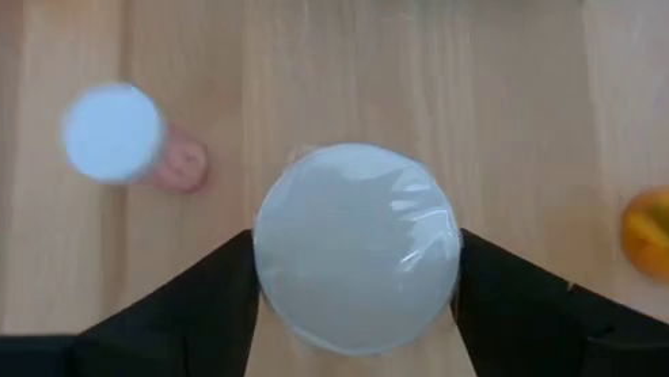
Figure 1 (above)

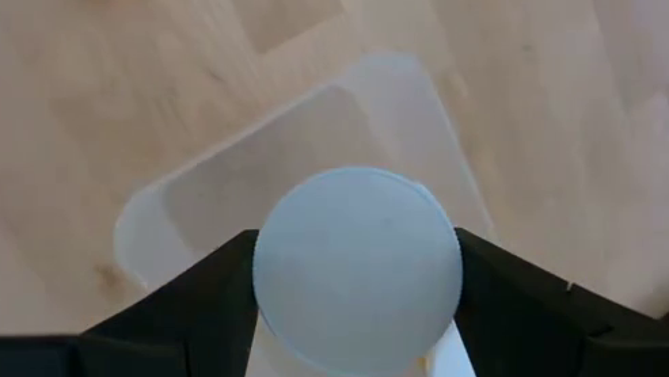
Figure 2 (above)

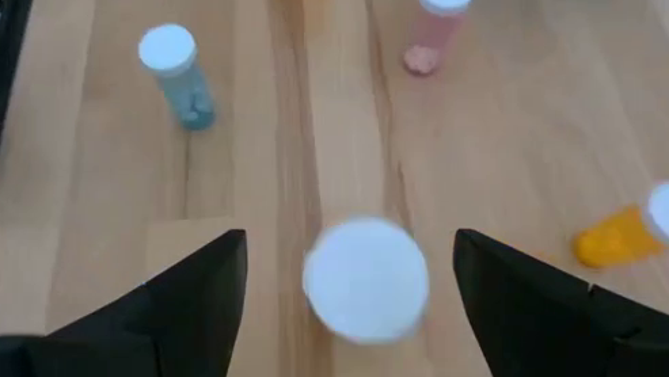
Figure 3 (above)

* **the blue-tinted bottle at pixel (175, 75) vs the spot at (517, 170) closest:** The blue-tinted bottle at pixel (175, 75).
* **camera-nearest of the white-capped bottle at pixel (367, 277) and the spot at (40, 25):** The white-capped bottle at pixel (367, 277).
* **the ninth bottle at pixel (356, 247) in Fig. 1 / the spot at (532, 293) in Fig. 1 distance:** 3.2 centimetres.
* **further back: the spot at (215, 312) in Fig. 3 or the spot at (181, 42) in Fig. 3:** The spot at (181, 42) in Fig. 3.
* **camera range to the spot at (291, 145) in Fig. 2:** 21.9 centimetres.
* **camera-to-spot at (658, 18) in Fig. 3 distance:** 29.5 centimetres.
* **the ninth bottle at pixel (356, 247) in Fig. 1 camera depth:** 8.8 centimetres.
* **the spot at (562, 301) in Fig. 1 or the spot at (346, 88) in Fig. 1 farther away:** The spot at (346, 88) in Fig. 1.
